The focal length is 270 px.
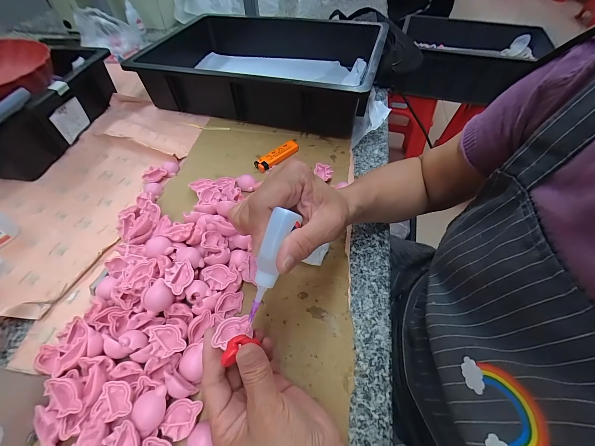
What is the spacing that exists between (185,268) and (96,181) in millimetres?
274

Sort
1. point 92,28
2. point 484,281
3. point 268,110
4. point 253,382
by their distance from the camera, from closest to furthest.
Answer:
point 253,382 < point 484,281 < point 268,110 < point 92,28

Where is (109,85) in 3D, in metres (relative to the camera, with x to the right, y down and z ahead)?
(-0.388, -0.283, 0.542)

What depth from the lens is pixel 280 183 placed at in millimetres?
203

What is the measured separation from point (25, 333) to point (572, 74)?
21.59 inches

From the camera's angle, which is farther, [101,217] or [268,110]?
[268,110]

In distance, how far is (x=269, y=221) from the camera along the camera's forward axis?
19.9cm

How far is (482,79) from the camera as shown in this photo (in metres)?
1.08

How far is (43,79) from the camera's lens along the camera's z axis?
0.45m

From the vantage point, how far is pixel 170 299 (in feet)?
0.89

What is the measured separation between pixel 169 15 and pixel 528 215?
1059 millimetres

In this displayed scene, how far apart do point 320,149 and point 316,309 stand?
28.8 cm

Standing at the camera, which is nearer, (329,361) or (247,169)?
(329,361)

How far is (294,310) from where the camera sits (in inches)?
11.91

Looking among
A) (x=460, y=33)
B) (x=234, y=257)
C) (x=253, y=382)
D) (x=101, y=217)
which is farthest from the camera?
(x=460, y=33)

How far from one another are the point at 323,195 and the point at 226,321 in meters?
0.13

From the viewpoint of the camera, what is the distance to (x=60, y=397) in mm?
229

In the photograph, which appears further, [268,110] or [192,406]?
[268,110]

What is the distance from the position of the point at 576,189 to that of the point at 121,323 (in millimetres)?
396

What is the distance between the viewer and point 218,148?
46.9 centimetres

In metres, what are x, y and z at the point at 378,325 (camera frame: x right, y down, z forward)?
(0.088, 0.113, 0.297)

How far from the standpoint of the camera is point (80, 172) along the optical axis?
1.430 ft

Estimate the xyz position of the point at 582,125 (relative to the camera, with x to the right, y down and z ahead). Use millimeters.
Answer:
(188, -65, 181)
